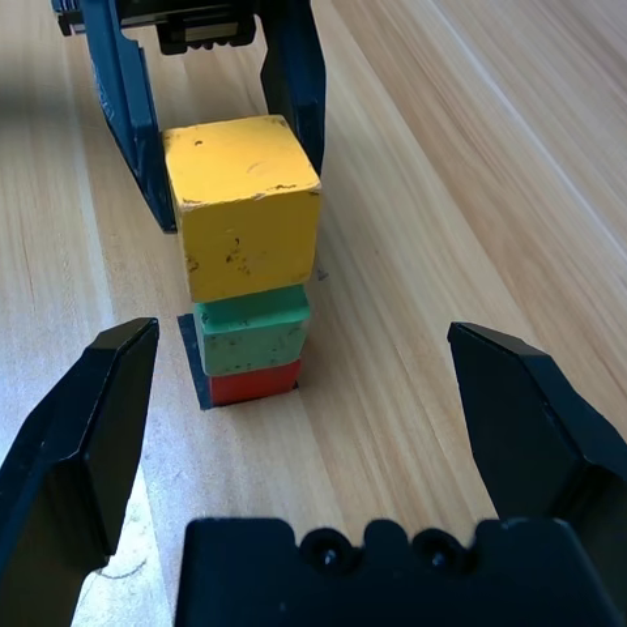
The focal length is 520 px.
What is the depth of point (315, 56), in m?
0.170
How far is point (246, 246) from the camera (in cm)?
16.0
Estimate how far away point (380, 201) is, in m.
0.313
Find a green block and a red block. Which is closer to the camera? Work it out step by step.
Green block: at (255, 332), depth ≈ 19.0 cm
Red block: at (257, 384), depth ≈ 23.2 cm
Comparison: 19.0 < 23.2
Closer: green block
